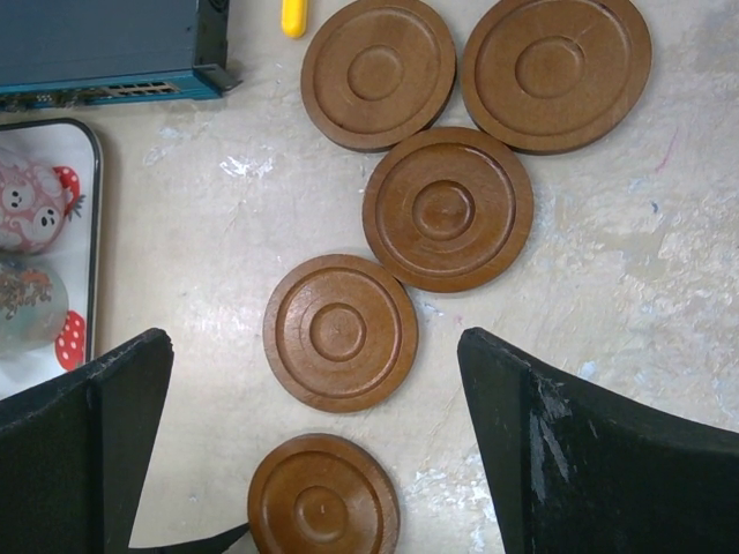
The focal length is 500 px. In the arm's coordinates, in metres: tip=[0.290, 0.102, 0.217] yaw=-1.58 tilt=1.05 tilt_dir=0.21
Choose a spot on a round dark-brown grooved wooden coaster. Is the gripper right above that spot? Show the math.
Round dark-brown grooved wooden coaster: pixel (322, 491)
Going straight down, the gripper lands at: (426, 340)
Gap right in the picture ≈ -0.074 m
Gap up in the picture ≈ -0.104 m
Picture right, in the arm's axes = (cos(yaw), sin(yaw)) = (cos(-1.58), sin(-1.58)) = (-0.009, -1.000)
Picture up, in the arm's axes = (-sin(yaw), cos(yaw)) = (1.000, -0.009)
Move = gap right × picture right + gap up × picture up = -0.074 × (-0.009, -1.000) + (-0.104) × (1.000, -0.009) = (-0.103, 0.075) m
Target = tip + move = (0.290, 0.102) + (-0.103, 0.075) = (0.187, 0.177) m
Distance to move = √((-0.103)² + 0.075²) = 0.127 m
Lined up (within 0.02 m)? 0.127 ≥ 0.02, so no
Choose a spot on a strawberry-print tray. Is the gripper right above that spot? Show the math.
Strawberry-print tray: pixel (57, 141)
Going straight down, the gripper lands at: (426, 340)
Gap right in the picture ≈ -0.311 m
Gap up in the picture ≈ 0.174 m
Picture right, in the arm's axes = (cos(yaw), sin(yaw)) = (cos(-1.58), sin(-1.58)) = (-0.009, -1.000)
Picture up, in the arm's axes = (-sin(yaw), cos(yaw)) = (1.000, -0.009)
Move = gap right × picture right + gap up × picture up = -0.311 × (-0.009, -1.000) + 0.174 × (1.000, -0.009) = (0.177, 0.309) m
Target = tip + move = (0.290, 0.102) + (0.177, 0.309) = (0.467, 0.411) m
Distance to move = √(0.177² + 0.309²) = 0.356 m
Lined up (within 0.02 m)? 0.356 ≥ 0.02, so no
